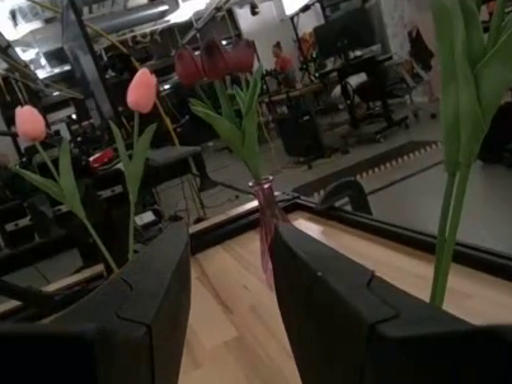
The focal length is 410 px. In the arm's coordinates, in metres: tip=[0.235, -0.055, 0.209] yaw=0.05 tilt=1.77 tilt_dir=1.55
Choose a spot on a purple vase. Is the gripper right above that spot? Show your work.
Purple vase: at (269, 205)
Spot straight below the gripper: below the picture
Error right in the picture ≈ 0.050 m
Error up in the picture ≈ 0.411 m
Picture right, in the arm's axes = (cos(yaw), sin(yaw)) = (cos(0.05), sin(0.05)) = (0.999, 0.050)
Picture up, in the arm's axes = (-sin(yaw), cos(yaw)) = (-0.050, 0.999)
Move = error right × picture right + error up × picture up = 0.050 × (0.999, 0.050) + 0.411 × (-0.050, 0.999) = (0.029, 0.413) m
Target = tip + move = (0.235, -0.055) + (0.029, 0.413) = (0.264, 0.358) m
Distance to move = √(0.029² + 0.413²) = 0.414 m
Lined up (within 0.02 m)? 0.414 ≥ 0.02, so no
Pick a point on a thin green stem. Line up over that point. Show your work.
Thin green stem: at (452, 174)
Spot straight below the gripper: below the picture
Error right in the picture ≈ 0.124 m
Error up in the picture ≈ 0.121 m
Picture right, in the arm's axes = (cos(yaw), sin(yaw)) = (cos(0.05), sin(0.05)) = (0.999, 0.050)
Picture up, in the arm's axes = (-sin(yaw), cos(yaw)) = (-0.050, 0.999)
Move = error right × picture right + error up × picture up = 0.124 × (0.999, 0.050) + 0.121 × (-0.050, 0.999) = (0.118, 0.127) m
Target = tip + move = (0.235, -0.055) + (0.118, 0.127) = (0.353, 0.072) m
Distance to move = √(0.118² + 0.127²) = 0.173 m
Already lined up (within 0.02 m)? 0.173 ≥ 0.02, so no
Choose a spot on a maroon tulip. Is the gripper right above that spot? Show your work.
Maroon tulip: at (187, 62)
Spot straight below the gripper: below the picture
Error right in the picture ≈ 0.008 m
Error up in the picture ≈ 0.399 m
Picture right, in the arm's axes = (cos(yaw), sin(yaw)) = (cos(0.05), sin(0.05)) = (0.999, 0.050)
Picture up, in the arm's axes = (-sin(yaw), cos(yaw)) = (-0.050, 0.999)
Move = error right × picture right + error up × picture up = 0.008 × (0.999, 0.050) + 0.399 × (-0.050, 0.999) = (-0.012, 0.399) m
Target = tip + move = (0.235, -0.055) + (-0.012, 0.399) = (0.223, 0.344) m
Distance to move = √((-0.012)² + 0.399²) = 0.399 m
Lined up (within 0.02 m)? 0.399 ≥ 0.02, so no
